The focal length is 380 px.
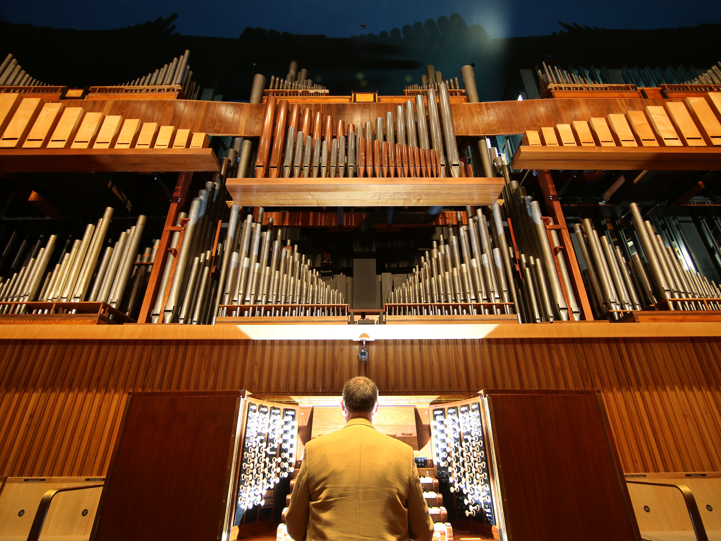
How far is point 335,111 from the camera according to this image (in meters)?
5.17

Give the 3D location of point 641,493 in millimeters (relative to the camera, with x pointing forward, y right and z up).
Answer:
(2952, 2175, -1731)

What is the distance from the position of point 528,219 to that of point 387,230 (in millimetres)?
1669

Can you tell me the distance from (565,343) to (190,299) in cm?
366

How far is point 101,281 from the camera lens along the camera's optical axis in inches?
155

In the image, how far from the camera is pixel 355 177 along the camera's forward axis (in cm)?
395

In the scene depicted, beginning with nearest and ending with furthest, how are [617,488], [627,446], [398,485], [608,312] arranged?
[398,485], [617,488], [627,446], [608,312]

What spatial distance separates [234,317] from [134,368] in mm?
990

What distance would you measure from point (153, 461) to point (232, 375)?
130 cm

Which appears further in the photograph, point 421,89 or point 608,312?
point 421,89

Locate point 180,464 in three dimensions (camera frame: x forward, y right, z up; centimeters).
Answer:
(212, -101, -109)

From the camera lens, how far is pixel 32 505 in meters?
2.89

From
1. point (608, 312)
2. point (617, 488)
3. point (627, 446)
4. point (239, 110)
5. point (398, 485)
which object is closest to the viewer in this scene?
point (398, 485)

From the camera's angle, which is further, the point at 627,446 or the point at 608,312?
the point at 608,312

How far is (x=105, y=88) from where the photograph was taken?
5.70 meters

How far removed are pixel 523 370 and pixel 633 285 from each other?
5.64 feet

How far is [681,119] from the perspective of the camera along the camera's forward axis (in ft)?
14.7

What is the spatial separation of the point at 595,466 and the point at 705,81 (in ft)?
22.6

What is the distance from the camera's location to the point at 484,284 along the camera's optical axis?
3782 mm

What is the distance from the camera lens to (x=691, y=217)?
5.49 m

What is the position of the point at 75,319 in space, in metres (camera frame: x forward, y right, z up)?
(3.50, -2.64, -0.45)

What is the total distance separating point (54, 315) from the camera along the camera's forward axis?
11.6 ft

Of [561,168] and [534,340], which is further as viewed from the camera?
[561,168]
